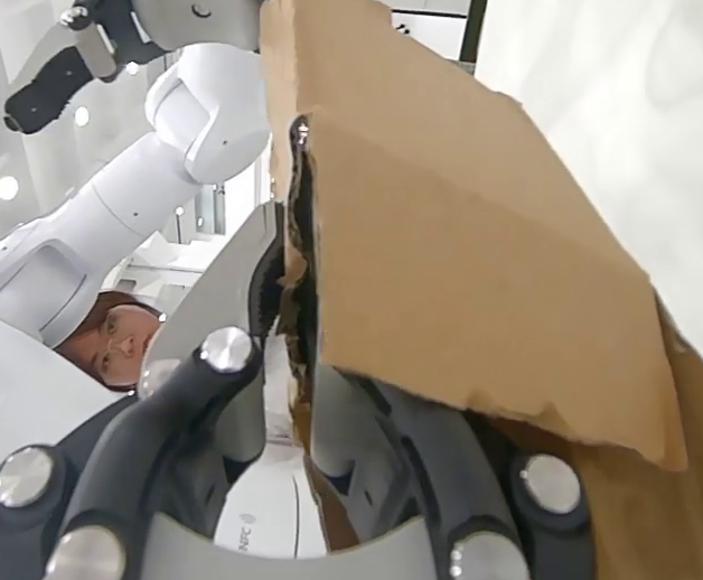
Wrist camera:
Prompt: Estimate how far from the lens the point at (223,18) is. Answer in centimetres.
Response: 20.3 centimetres

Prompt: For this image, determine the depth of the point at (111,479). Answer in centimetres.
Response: 6.7 centimetres

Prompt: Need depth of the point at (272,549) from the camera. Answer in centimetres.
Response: 42.2 centimetres

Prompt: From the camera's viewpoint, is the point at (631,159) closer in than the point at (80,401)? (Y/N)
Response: Y

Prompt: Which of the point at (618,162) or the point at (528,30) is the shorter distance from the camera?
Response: The point at (618,162)

